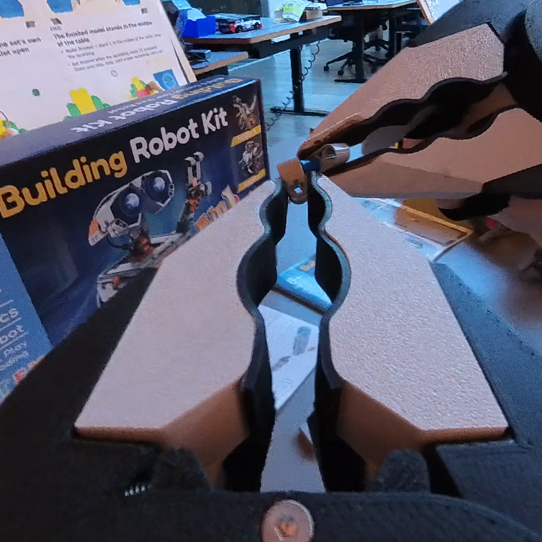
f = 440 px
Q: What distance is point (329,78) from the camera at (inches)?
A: About 179.8 in
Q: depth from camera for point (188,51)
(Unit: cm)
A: About 223.7 cm
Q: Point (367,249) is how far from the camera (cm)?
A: About 9.8 cm
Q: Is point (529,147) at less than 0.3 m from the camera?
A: Yes
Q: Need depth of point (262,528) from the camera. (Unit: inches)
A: About 2.2 in
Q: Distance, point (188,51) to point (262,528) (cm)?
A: About 253.1 cm
